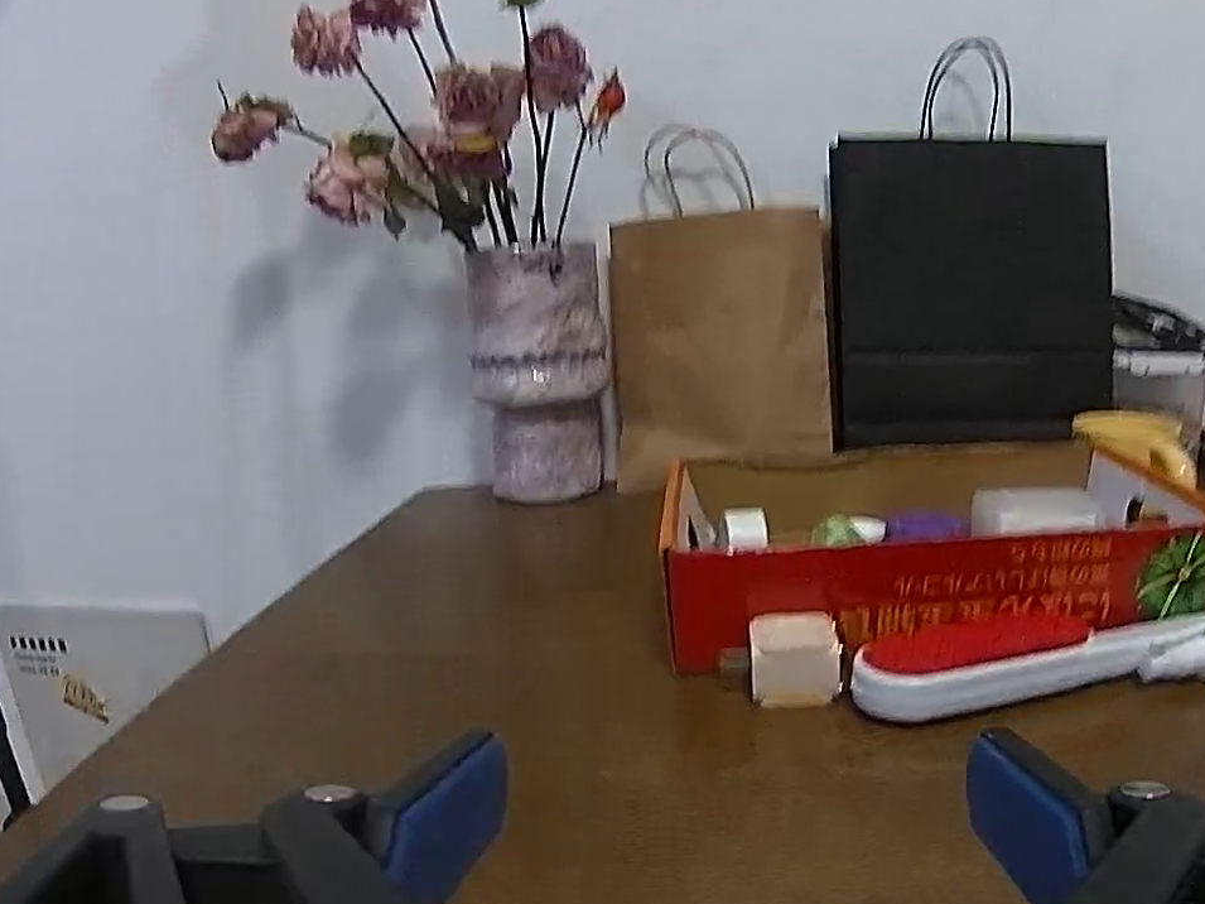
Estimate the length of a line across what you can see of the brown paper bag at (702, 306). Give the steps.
Real span: about 20.6 cm
Edges: (611, 310), (824, 303)
Span in pixels = sqrt((824 - 611)^2 + (310 - 303)^2) = 213 px
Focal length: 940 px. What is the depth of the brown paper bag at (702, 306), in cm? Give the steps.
Distance from the camera = focal length * real span / span in pixels = 940 * 20.6 / 213 = 90.9 cm
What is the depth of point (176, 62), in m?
0.861
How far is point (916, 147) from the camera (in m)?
0.781
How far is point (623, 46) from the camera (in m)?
0.856
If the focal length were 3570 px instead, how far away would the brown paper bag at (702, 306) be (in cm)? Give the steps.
Distance from the camera = focal length * real span / span in pixels = 3570 * 20.6 / 213 = 345.3 cm
